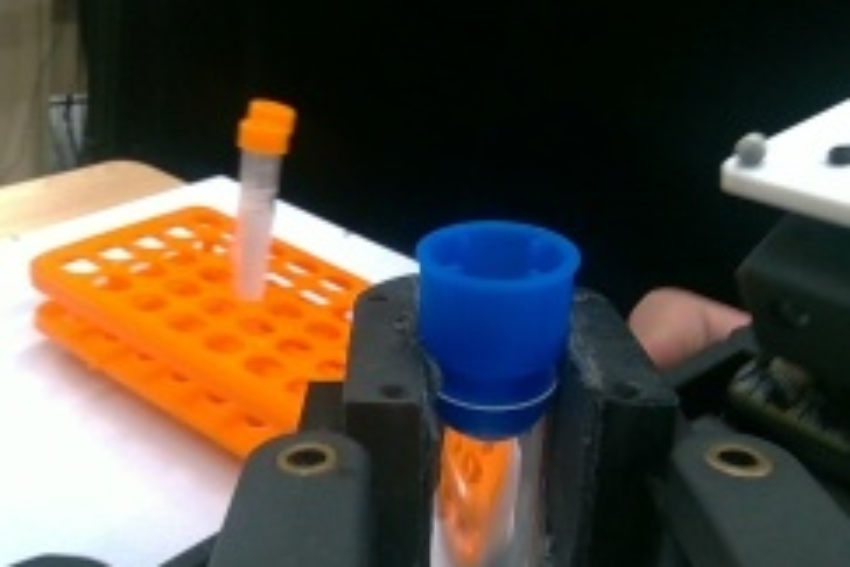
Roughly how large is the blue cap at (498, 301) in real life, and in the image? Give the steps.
Physical size ≈ 2.7 cm
Opposite edges: (498, 222), (498, 435)
Apparent size = 435 - 222 = 213 px
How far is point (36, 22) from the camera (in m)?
1.643
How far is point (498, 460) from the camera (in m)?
0.093
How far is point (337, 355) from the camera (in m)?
0.342
